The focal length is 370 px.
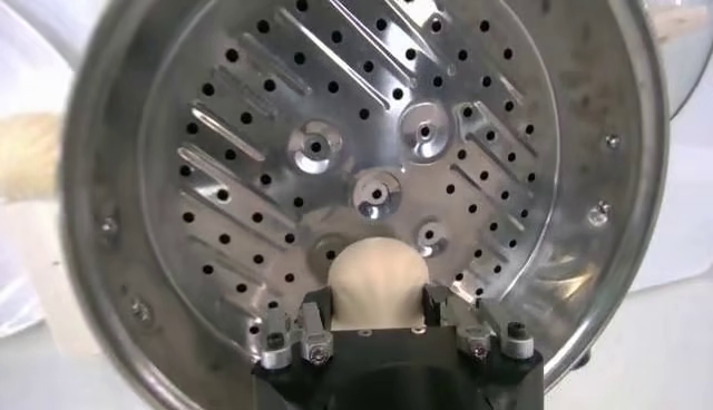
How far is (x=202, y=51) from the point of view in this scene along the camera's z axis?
18.7cm

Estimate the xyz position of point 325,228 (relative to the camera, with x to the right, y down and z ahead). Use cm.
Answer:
(-2.2, 1.1, 23.9)

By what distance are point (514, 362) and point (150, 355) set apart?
0.544ft

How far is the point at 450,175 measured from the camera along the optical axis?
25.1 cm

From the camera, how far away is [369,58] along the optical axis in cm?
21.5

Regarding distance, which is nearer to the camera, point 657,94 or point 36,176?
point 657,94

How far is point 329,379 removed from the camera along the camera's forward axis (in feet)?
0.445

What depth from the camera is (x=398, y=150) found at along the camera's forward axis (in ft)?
0.772

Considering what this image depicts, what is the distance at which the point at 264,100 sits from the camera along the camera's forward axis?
207mm

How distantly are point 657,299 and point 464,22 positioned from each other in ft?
1.774

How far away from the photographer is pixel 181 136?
199 mm

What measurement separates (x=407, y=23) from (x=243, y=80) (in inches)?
3.96

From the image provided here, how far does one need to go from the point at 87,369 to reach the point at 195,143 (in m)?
0.350

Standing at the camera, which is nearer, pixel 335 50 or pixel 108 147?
pixel 108 147

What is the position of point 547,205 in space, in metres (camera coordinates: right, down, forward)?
(0.144, -0.005, 0.280)

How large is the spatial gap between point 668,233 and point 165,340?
65.2 cm

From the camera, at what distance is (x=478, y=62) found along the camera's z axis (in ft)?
0.769

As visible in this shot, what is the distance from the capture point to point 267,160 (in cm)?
21.7

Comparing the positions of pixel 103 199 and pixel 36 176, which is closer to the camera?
pixel 103 199

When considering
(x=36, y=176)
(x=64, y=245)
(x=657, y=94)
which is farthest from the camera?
(x=36, y=176)

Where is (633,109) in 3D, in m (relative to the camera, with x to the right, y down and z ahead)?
(0.153, -0.057, 0.203)

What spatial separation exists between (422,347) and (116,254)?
147 mm

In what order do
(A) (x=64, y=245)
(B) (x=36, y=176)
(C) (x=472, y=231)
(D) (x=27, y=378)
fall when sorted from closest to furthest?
(A) (x=64, y=245), (C) (x=472, y=231), (B) (x=36, y=176), (D) (x=27, y=378)
